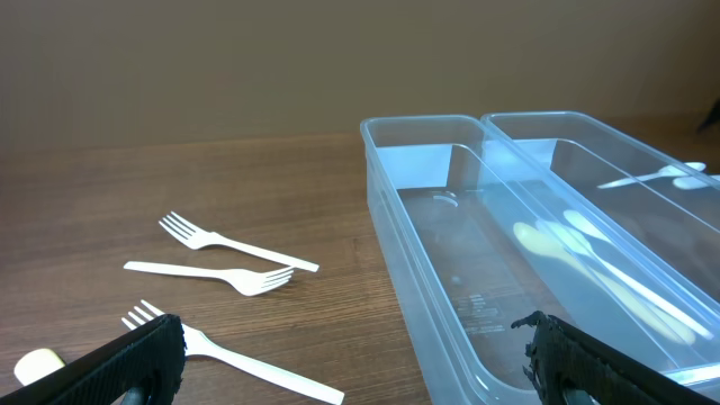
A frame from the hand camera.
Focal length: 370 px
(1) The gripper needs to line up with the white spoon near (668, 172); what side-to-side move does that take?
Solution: Estimate: 27.6 centimetres right.
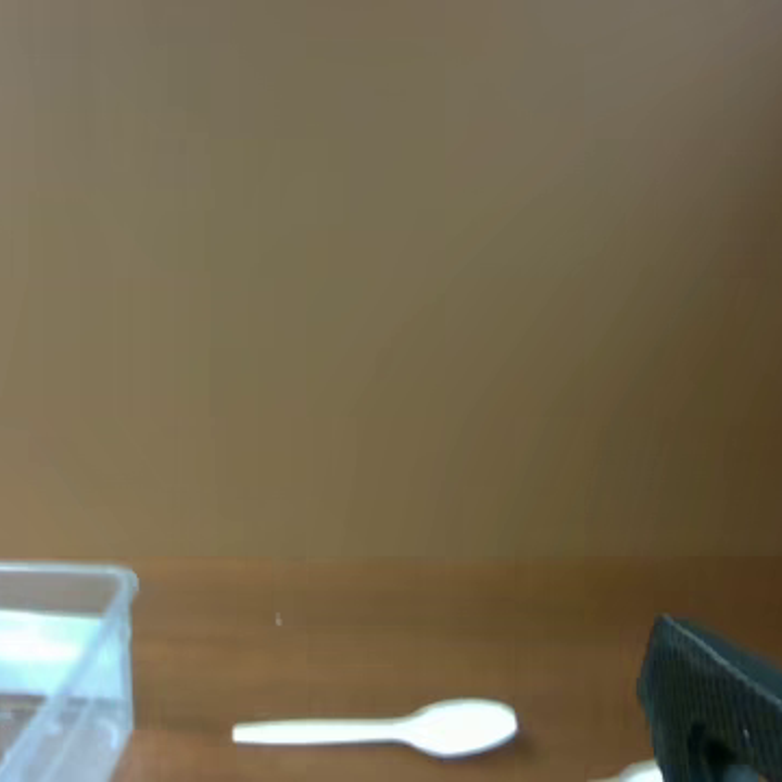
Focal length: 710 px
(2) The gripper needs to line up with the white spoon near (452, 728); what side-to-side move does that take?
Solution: Estimate: 8.9 centimetres right.
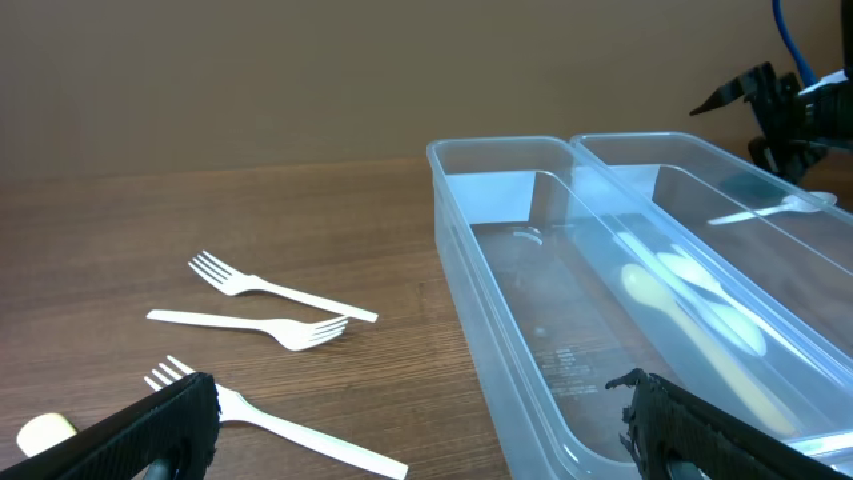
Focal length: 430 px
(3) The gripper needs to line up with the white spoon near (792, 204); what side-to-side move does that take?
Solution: Estimate: 27.6 centimetres right.
